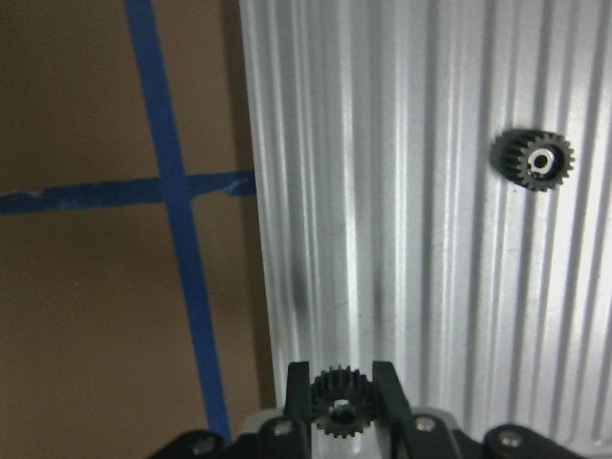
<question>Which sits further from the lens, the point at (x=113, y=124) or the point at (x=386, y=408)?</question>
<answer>The point at (x=113, y=124)</answer>
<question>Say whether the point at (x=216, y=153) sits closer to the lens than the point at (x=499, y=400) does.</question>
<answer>Yes</answer>
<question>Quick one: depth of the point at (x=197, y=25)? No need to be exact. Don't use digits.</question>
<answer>One hundred sixty millimetres</answer>
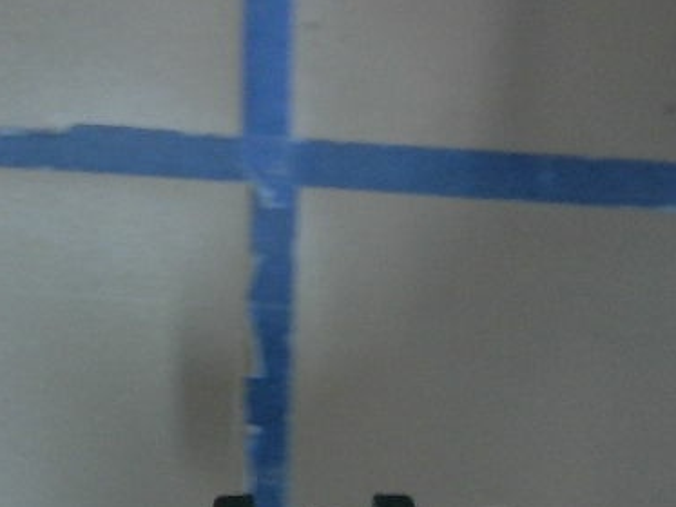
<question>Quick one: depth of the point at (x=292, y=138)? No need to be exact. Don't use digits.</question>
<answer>One hundred seventy millimetres</answer>
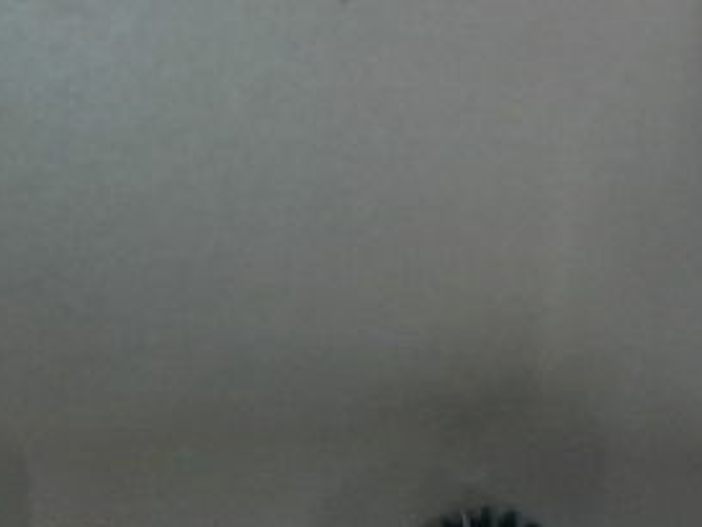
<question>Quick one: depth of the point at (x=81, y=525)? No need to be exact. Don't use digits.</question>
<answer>One hundred fifty-seven millimetres</answer>
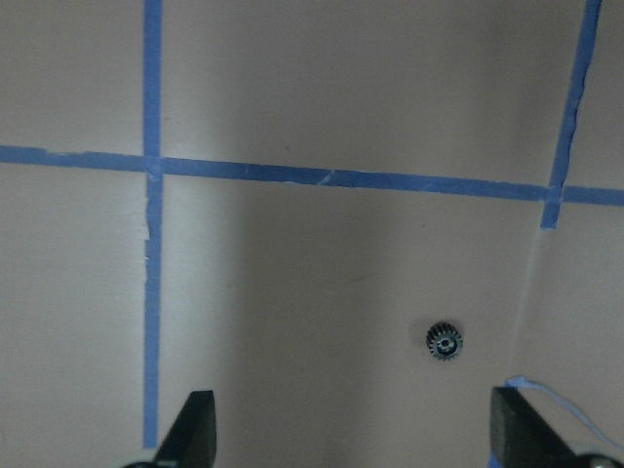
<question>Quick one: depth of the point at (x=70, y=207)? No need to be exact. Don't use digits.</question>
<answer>Two hundred seventy-six millimetres</answer>
